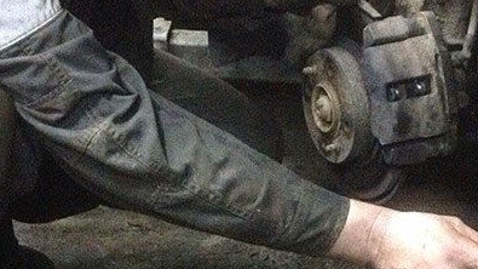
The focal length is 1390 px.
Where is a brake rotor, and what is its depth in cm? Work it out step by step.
Location: (337, 106)
Opposite edges: (326, 49), (347, 162)
Apparent size = sqrt((347 - 326)^2 + (162 - 49)^2) = 115 px
True size ≈ 14.9 cm
Distance = focal length * true size / apparent size = 1390 * 14.9 / 115 = 180.1 cm
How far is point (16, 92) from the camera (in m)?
1.461
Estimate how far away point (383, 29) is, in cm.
170.6
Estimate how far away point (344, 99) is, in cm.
176.8
